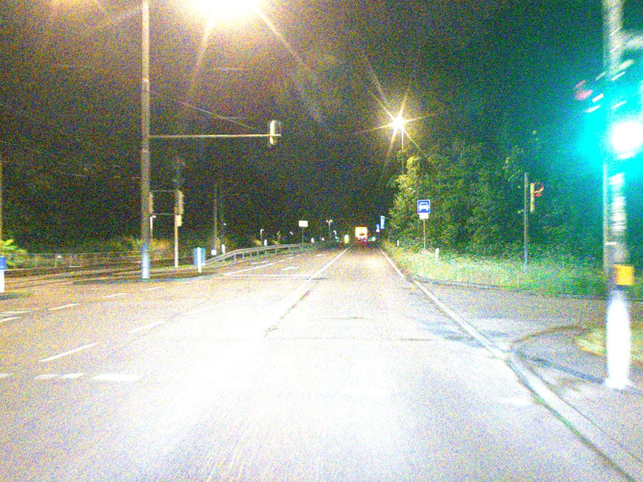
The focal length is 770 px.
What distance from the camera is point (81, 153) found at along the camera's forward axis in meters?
58.3

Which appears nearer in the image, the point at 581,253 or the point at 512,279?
the point at 512,279

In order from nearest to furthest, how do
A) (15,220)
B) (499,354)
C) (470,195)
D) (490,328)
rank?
(499,354) → (490,328) → (470,195) → (15,220)

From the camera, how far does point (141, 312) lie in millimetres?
16423

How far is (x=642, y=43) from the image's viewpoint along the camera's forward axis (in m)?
7.73

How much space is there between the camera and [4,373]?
9.24 m

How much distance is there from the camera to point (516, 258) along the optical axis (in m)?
28.4

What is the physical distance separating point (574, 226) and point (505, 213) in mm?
2734

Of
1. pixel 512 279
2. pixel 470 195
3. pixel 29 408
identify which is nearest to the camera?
pixel 29 408

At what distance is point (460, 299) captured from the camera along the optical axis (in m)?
20.3

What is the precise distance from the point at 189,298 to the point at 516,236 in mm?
14762

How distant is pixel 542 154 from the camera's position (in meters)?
30.9

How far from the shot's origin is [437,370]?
943cm

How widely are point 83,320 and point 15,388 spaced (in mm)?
7280

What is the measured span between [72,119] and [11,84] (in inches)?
288

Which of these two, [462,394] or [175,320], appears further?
[175,320]

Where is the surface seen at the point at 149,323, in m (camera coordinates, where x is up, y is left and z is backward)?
(-1.47, 3.24, -14.60)

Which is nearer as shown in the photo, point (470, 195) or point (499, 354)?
point (499, 354)

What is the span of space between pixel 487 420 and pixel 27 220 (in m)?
52.7

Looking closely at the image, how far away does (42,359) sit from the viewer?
1028cm

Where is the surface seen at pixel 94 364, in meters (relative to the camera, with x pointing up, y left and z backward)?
(-1.46, 2.81, -9.63)

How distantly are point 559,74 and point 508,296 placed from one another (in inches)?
1045

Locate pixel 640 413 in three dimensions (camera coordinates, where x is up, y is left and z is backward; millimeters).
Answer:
(-1445, -2808, -6777)
